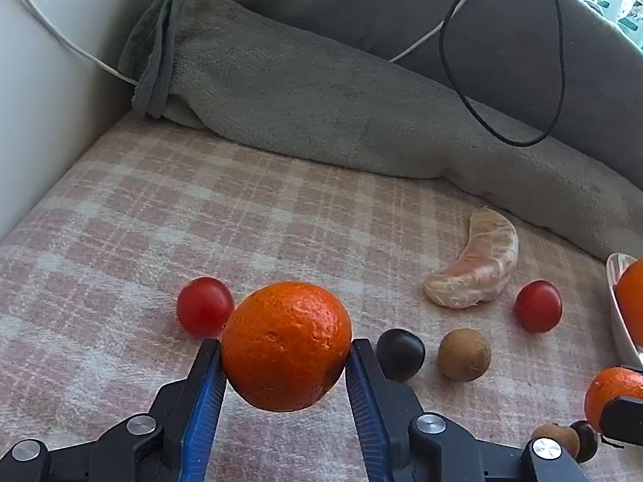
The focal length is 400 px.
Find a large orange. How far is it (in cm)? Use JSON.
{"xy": [285, 341], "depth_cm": 10.0}
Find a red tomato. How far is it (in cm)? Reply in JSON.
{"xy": [202, 303], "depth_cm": 15.9}
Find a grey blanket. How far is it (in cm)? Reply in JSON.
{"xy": [270, 86], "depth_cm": 26.5}
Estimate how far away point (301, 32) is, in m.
0.27
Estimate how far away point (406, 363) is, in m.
0.17
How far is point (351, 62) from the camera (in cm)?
27.0
